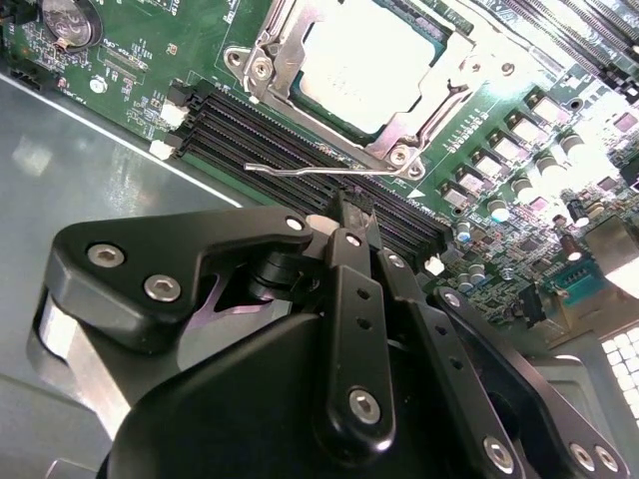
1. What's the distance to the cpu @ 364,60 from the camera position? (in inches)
5.9 in
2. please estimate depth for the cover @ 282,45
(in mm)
153 mm
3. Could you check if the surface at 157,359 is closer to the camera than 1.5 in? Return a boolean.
False
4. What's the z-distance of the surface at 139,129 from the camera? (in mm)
196 mm
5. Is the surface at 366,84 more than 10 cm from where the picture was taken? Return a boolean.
True
